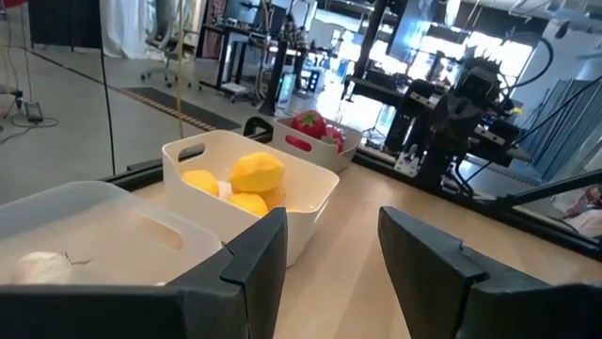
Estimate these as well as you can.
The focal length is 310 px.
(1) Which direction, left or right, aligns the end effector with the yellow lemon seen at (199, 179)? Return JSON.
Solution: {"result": "left"}
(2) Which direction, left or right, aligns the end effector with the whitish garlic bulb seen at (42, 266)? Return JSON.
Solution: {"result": "left"}
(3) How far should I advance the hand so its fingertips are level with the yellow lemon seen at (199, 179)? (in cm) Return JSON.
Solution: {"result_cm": 24.6}
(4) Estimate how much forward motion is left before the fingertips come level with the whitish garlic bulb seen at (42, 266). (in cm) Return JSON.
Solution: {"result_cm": 11.8}
